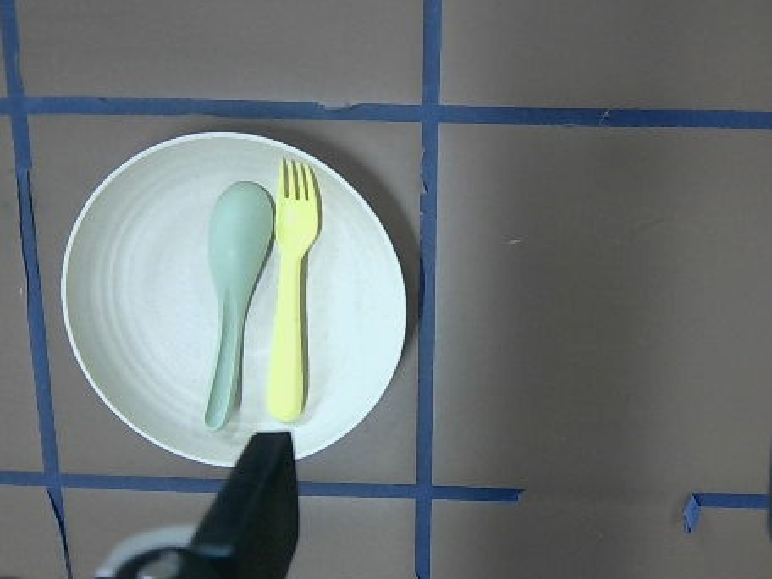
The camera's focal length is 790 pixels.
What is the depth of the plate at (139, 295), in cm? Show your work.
Actual size ≈ 19.7 cm
Edge pixels: (63, 314), (401, 280)
Size in pixels = √((401 − 63)² + (314 − 280)²) = 340 px
Depth = focal length × actual size ÷ size in pixels = 790 × 19.7 ÷ 340 = 45.8 cm
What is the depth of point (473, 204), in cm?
46.0
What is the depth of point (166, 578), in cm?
9.7
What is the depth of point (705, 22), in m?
0.434
